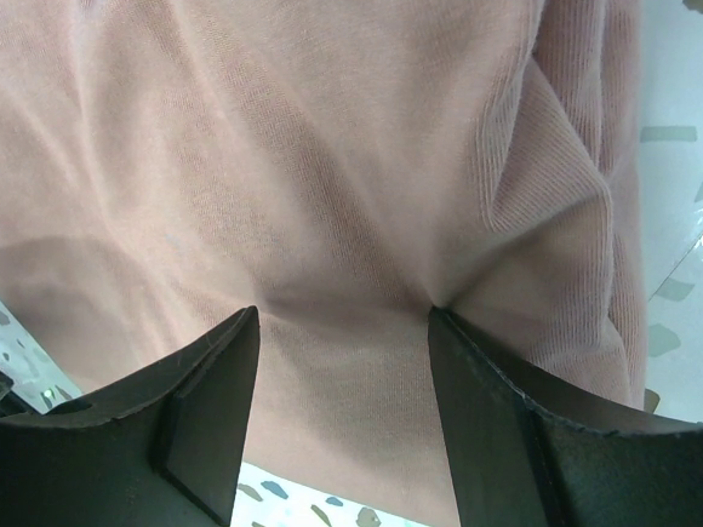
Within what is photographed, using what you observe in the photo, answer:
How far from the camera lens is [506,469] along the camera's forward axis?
80 millimetres

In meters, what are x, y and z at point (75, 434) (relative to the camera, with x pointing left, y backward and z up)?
(0.029, -0.050, -0.018)

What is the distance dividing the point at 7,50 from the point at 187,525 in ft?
0.505

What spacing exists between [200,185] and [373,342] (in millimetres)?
69

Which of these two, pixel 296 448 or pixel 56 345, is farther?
pixel 56 345

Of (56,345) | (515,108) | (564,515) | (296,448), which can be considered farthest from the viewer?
(56,345)

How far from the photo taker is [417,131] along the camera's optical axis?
107 millimetres

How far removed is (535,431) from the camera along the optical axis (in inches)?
2.64

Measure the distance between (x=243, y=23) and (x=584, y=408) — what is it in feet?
0.348

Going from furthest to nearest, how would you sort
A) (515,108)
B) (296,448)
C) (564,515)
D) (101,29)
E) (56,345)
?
(56,345) → (296,448) → (101,29) → (515,108) → (564,515)

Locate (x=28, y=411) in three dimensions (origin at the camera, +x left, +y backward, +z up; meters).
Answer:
(0.284, -0.413, -0.130)

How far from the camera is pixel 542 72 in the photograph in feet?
0.316

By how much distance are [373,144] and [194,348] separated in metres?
0.063

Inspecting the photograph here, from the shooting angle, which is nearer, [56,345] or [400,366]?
[400,366]

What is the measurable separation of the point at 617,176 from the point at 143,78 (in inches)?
4.96

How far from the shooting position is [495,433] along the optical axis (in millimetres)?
85

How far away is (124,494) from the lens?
6.2cm

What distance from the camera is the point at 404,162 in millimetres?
112

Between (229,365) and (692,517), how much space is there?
9.0 cm

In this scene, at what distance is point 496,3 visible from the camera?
0.295 ft

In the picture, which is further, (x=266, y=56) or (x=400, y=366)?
(x=400, y=366)

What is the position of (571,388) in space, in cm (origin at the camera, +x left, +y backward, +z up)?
(-3.9, -8.5, -2.2)

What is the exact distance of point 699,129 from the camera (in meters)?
0.102
